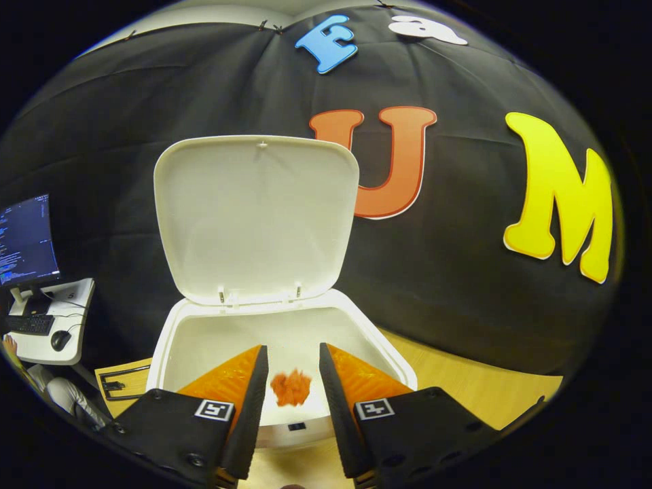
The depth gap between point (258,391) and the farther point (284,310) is 15.7 cm.
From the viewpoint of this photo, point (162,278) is 72.3 cm away.
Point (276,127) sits 55.6 cm from the camera.
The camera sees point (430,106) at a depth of 32.1 cm.
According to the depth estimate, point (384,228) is 45.5 cm from the camera.
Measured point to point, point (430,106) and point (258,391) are 53.3 cm apart.
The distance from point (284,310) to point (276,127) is 59.2 cm.
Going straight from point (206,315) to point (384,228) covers 38.3 cm.
